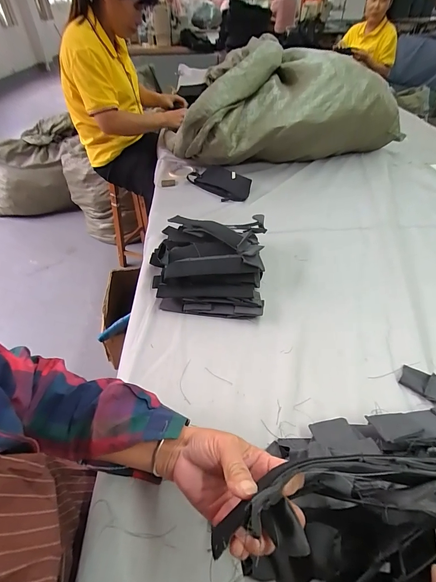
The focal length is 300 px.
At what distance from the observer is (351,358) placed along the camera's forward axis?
49.8cm

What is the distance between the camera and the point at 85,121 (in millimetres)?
1193

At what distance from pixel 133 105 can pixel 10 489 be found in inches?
55.75

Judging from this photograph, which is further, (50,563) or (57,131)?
(57,131)

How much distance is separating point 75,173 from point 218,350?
67.62 inches

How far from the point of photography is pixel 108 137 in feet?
4.002

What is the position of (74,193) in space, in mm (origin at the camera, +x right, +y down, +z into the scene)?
(-922, -622, 1895)

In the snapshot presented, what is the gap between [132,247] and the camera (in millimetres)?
1966

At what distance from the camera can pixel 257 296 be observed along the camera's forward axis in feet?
1.900

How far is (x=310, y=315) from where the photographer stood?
55.7 centimetres

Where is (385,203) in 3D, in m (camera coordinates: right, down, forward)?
(0.467, -0.243, 0.830)

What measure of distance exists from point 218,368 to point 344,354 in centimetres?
21.5

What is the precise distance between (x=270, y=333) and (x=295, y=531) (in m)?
0.344

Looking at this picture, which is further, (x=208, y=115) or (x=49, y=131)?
(x=49, y=131)

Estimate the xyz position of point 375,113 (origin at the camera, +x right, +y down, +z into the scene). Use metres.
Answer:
(0.524, -0.592, 0.993)

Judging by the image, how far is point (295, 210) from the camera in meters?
0.869

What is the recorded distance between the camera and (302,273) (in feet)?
2.153

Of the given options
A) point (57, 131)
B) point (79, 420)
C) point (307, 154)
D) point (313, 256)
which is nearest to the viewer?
point (79, 420)

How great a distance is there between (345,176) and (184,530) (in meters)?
1.006

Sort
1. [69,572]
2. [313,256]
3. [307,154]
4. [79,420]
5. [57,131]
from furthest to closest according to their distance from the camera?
[57,131] → [307,154] → [313,256] → [69,572] → [79,420]

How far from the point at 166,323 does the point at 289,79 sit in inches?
40.26

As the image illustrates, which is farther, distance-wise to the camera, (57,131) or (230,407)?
(57,131)

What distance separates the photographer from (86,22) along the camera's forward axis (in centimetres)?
105.3
